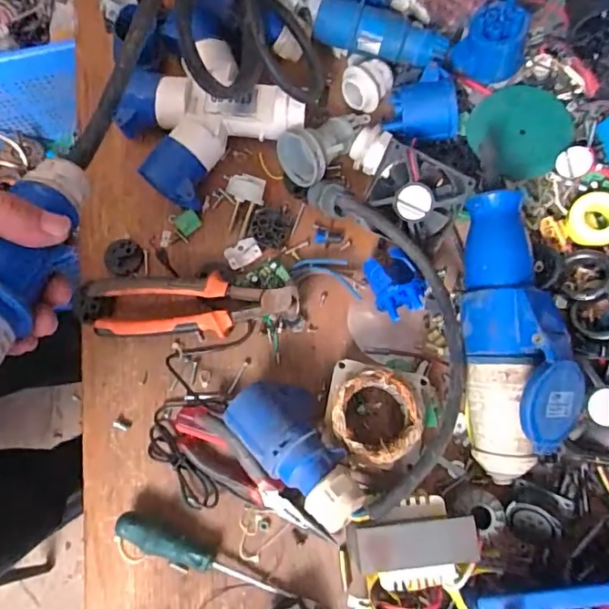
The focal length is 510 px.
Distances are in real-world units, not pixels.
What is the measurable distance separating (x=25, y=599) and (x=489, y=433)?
1140mm

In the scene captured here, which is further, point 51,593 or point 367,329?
point 51,593

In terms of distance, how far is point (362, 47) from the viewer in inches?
19.22

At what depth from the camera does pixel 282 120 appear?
47.7cm

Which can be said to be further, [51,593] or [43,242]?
[51,593]

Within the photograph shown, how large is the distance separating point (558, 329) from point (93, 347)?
410 millimetres

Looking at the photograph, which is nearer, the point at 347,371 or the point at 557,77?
the point at 347,371

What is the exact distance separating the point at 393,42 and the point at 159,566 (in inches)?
20.63

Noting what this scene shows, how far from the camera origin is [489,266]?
0.41 metres

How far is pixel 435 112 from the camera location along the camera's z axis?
464mm

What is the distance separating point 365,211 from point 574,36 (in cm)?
25.3

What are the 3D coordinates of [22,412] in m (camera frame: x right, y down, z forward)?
(-0.659, 0.252, 1.186)

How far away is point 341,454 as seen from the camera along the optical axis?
39.2cm

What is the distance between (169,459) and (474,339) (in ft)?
0.93

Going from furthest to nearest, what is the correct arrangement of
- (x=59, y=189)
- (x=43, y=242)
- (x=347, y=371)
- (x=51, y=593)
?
(x=51, y=593) > (x=347, y=371) > (x=59, y=189) > (x=43, y=242)

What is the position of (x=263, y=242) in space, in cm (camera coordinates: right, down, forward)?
(-3.9, -5.9, 48.4)

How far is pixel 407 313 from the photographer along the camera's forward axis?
47.1 cm

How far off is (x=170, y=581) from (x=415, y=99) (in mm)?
479

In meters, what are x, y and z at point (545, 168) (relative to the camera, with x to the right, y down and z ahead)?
(0.223, -0.126, 0.470)

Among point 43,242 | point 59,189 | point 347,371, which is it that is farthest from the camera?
point 347,371

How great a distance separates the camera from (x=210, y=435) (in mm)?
447

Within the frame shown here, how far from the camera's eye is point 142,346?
477mm

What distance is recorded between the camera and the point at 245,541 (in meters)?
0.44
